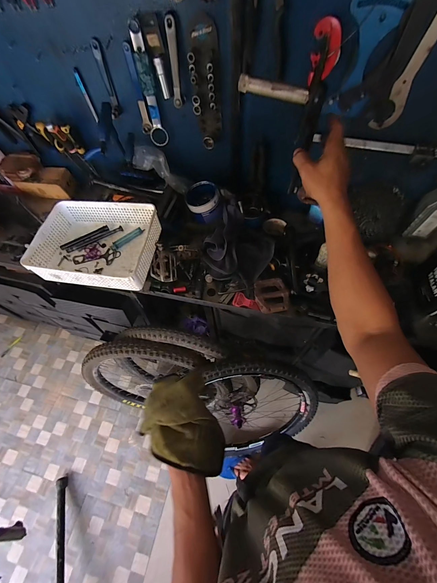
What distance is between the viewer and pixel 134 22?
0.574 meters

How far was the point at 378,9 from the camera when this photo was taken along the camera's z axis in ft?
1.629

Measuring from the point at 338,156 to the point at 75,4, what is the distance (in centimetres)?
68.0

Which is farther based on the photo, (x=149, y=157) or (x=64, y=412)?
(x=64, y=412)

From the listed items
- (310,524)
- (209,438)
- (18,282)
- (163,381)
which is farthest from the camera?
(18,282)

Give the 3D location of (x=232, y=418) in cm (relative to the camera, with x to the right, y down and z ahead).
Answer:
(6.1, 55.5, 105.9)

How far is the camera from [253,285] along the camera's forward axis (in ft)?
2.430

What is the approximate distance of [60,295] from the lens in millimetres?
962

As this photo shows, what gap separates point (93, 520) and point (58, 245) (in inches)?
50.29

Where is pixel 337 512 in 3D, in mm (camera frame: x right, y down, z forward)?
(108, 202, 220)

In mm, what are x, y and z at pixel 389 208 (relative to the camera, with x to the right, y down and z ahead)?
(504, -242, 766)

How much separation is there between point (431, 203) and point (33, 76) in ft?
3.850

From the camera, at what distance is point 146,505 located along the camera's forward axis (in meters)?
1.143

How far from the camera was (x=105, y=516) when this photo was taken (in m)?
1.118

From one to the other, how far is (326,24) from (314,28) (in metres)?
0.023

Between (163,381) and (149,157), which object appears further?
(149,157)

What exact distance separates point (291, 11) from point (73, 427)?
1.799 metres

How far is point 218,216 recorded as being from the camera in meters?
0.803

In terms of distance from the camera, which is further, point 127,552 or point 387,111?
point 127,552

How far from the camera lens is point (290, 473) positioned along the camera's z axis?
14.14 inches

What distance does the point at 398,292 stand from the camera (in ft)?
2.433

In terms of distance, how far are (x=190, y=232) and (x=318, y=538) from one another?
0.761m

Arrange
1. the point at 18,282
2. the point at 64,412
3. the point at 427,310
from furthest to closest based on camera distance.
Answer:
the point at 64,412 → the point at 18,282 → the point at 427,310
